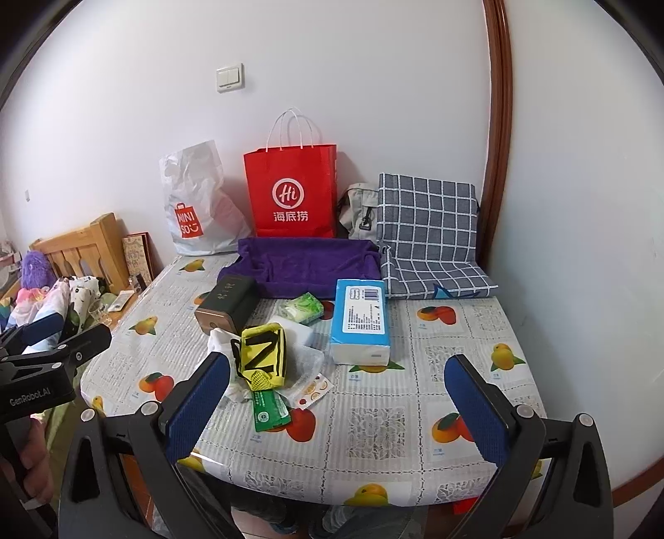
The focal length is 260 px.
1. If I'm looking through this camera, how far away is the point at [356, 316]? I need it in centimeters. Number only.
41
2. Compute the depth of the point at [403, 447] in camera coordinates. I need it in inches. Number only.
11
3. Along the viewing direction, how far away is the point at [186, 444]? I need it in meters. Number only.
0.06
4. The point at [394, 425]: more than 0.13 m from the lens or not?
Yep
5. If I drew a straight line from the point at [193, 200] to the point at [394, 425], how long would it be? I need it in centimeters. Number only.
66
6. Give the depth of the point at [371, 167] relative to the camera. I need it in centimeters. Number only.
70
